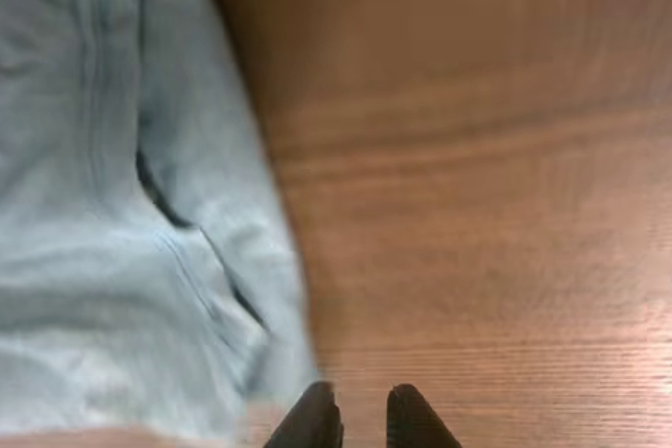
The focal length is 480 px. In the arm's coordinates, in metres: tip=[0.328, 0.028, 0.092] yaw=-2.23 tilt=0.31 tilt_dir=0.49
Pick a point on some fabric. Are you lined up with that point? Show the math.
Fabric: at (105, 315)
Where the gripper would land: (432, 249)
Error right in the image ≈ -0.159 m
Error up in the image ≈ -0.048 m
Image right, in the arm's axes = (cos(yaw), sin(yaw)) = (cos(-2.23), sin(-2.23)) = (-0.612, -0.790)
Image up, in the arm's axes = (-sin(yaw), cos(yaw)) = (0.790, -0.612)
Move = error right × image right + error up × image up = -0.159 × (-0.612, -0.790) + (-0.048) × (0.790, -0.612) = (0.059, 0.155) m
Target = tip + move = (0.328, 0.028) + (0.059, 0.155) = (0.387, 0.183) m
Distance to move = √(0.059² + 0.155²) = 0.166 m
Lined up (within 0.02 m)? 0.166 ≥ 0.02, so no
